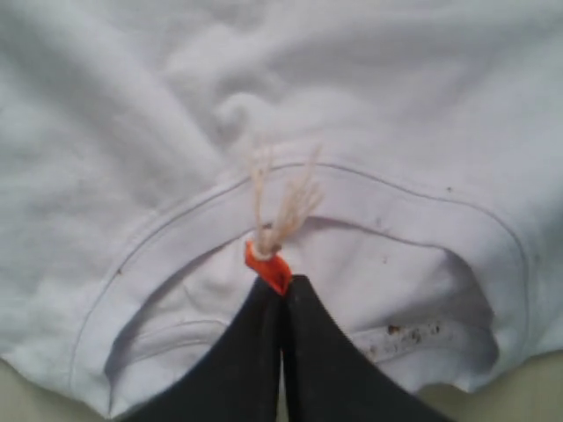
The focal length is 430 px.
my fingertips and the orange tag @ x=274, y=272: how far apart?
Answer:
roughly 1.1 cm
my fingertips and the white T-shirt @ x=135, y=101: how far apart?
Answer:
roughly 10.1 cm
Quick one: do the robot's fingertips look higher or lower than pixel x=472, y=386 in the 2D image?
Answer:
higher
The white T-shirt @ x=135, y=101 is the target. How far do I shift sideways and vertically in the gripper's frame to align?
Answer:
5.8 cm to the left, 4.5 cm up
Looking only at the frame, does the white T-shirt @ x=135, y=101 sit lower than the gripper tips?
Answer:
no
